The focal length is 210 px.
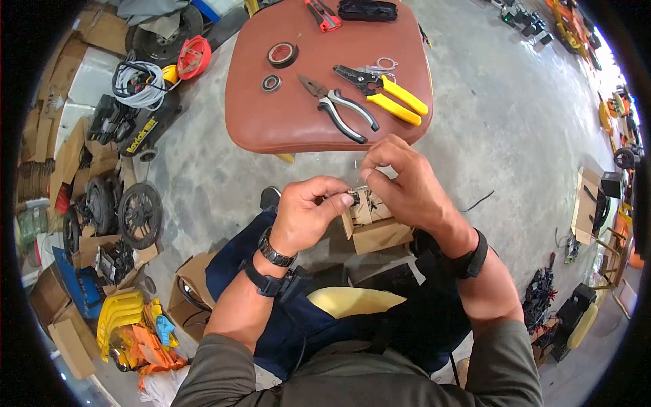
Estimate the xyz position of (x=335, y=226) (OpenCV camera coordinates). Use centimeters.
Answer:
(2.1, 7.9, 84.8)

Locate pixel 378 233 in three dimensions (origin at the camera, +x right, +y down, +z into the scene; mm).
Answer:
(149, 82, 640)

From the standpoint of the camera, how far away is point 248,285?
0.276 metres

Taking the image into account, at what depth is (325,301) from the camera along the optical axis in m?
0.525

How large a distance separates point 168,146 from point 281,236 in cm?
109.9

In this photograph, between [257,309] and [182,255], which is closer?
[257,309]

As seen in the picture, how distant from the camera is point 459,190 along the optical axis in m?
0.715

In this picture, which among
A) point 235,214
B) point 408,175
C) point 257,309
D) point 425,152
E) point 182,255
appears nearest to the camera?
point 408,175

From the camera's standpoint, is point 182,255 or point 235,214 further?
point 182,255

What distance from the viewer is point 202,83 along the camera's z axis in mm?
801

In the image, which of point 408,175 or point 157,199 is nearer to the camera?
point 408,175

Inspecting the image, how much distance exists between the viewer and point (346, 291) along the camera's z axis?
1.859ft

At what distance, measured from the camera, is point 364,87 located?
28.8 cm

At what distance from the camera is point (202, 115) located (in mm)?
824

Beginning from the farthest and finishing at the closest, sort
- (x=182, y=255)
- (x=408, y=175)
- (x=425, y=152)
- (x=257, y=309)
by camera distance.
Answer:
1. (x=182, y=255)
2. (x=425, y=152)
3. (x=257, y=309)
4. (x=408, y=175)

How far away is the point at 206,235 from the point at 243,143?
2.495 ft

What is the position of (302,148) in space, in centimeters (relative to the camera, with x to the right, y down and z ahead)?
(-4.7, -9.7, 33.2)

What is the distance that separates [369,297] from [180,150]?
1100mm

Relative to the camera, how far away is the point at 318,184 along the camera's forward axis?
10.08 inches

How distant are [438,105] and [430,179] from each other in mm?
690

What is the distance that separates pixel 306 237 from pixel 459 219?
0.193m

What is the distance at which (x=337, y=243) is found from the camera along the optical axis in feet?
2.739

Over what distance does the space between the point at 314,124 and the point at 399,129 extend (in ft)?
0.440
